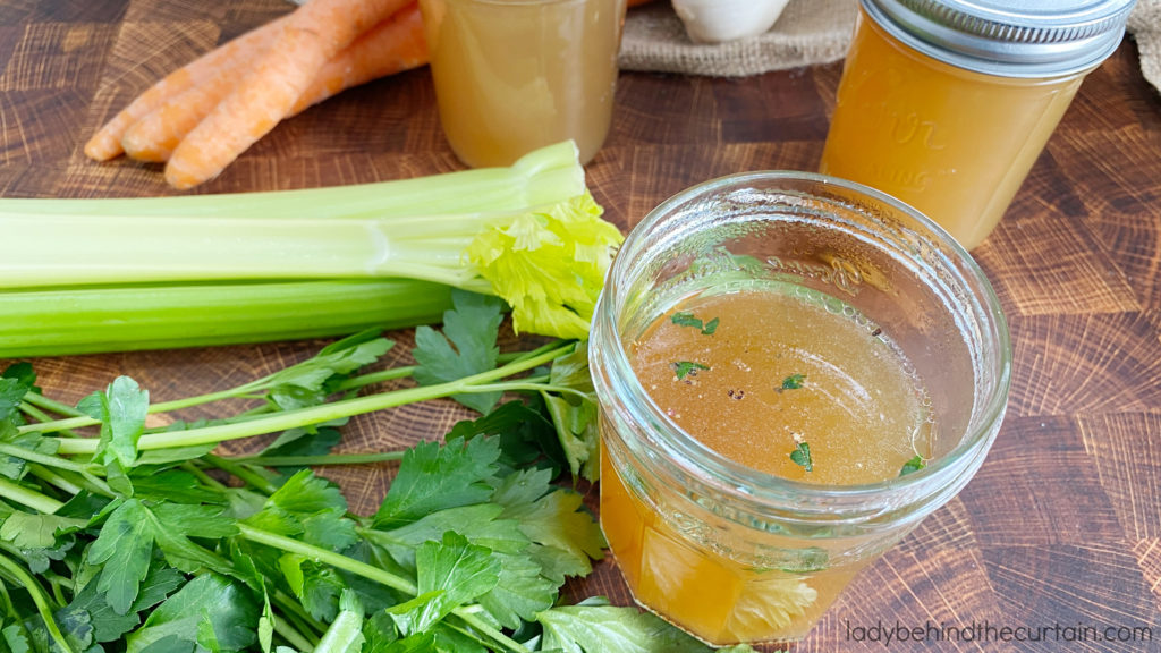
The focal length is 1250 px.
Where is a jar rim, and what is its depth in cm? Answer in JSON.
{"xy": [746, 474], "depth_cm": 23.2}
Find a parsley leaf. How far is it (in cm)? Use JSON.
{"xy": [457, 522], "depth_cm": 28.1}
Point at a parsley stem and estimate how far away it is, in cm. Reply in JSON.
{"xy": [319, 412], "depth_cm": 30.3}
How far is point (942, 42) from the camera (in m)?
0.311
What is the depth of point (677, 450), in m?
0.238
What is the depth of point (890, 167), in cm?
35.2
